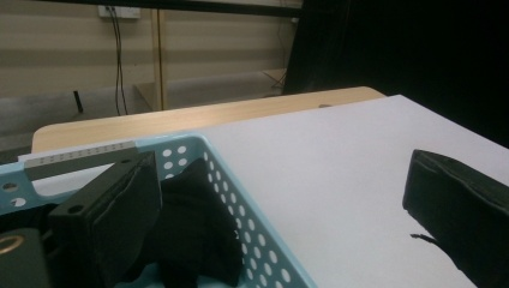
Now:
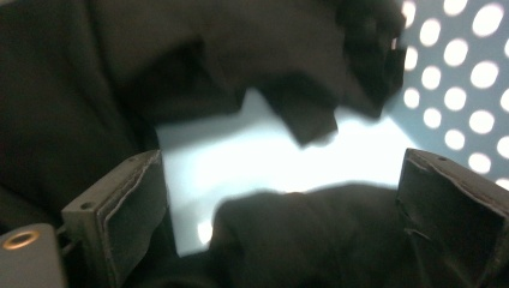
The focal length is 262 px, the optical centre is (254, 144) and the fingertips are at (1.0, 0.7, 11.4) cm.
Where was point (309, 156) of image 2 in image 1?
out of view
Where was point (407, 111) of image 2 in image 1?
[250, 283]
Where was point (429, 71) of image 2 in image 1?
[252, 260]
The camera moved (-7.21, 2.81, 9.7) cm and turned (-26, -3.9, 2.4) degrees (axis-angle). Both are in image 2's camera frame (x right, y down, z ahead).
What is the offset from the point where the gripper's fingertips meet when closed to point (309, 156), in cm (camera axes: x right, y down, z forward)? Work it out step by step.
Same point in image 1: out of view, so can't triangulate
Depth by eye ≈ 14.7 cm
Right of the camera = (x − centre x) × depth / focal length = (309 − 254) × 14.7 / 262 = 3.1 cm
Down from the camera = (y − centre y) × depth / focal length = (156 − 144) × 14.7 / 262 = 0.7 cm
Offset = (right, down, depth) − fingertips = (3.1, 0.7, 14.7) − (1.0, 0.7, 11.4) = (2.1, 0.0, 3.3) cm
Would closing now pinch that exact spot? no
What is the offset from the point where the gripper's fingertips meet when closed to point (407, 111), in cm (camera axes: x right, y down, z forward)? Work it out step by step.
Same point in image 1: (250, 283)
Lens distortion: small
Without the rotation = (250, 283) rotated by (26, 3.9, -2.4) degrees = (270, 153)
Parallax in x = 270 − 407 = -137 px
Pixels from centre = 270 − 254 = 16 px
Depth = (focal length × move right − pixels from centre × move ahead) / parallax = (262 × (-7.21) − 16 × 9.7) / (-137) = (-1889.02 − 155.2) / (-137) = -2044.22 / (-137) = 14.9 cm
Right of the camera = (x − centre x) × depth / focal length = (407 − 254) × 14.9 / 262 = 8.7 cm
Down from the camera = (y − centre y) × depth / focal length = (111 − 144) × 14.9 / 262 = -1.9 cm
Offset = (right, down, depth) − fingertips = (8.7, -1.9, 14.9) − (1.0, 0.7, 11.4) = (7.7, -2.6, 3.5) cm
Would closing now pinch that exact spot? no
